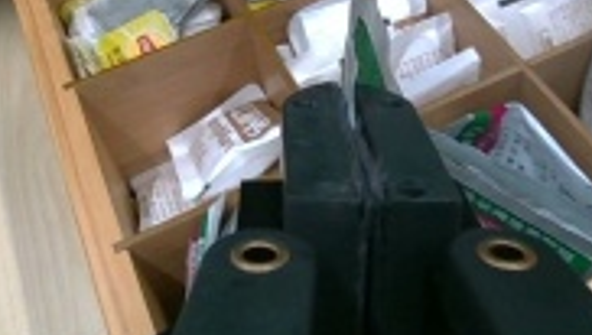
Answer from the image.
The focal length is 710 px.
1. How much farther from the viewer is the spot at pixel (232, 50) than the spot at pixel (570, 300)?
0.199 m
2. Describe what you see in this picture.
A dark gripper is positioned over a wooden box divided into compartments that hold various small packets.
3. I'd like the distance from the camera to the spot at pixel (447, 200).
0.078 m
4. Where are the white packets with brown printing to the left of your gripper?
They are in a compartment of the wooden box.
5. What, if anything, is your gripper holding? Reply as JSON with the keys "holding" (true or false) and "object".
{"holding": true, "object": "green and white packet"}
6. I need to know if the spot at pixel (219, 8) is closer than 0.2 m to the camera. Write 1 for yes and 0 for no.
0
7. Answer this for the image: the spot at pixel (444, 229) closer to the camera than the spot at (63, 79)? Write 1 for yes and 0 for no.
1
